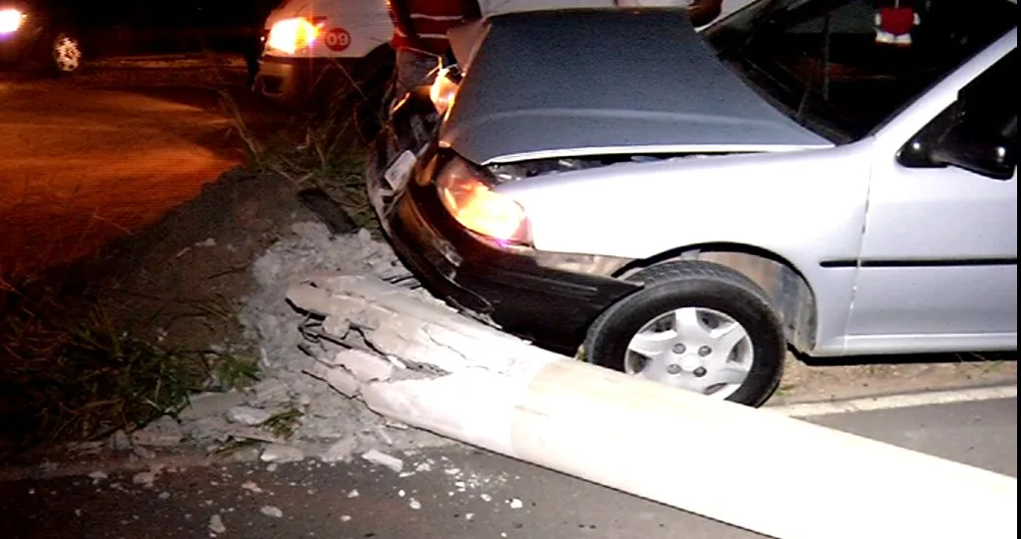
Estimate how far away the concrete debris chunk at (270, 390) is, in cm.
407.0
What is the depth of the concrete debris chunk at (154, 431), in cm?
385.7
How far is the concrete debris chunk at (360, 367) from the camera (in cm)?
391.2
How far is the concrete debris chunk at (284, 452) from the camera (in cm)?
374.2
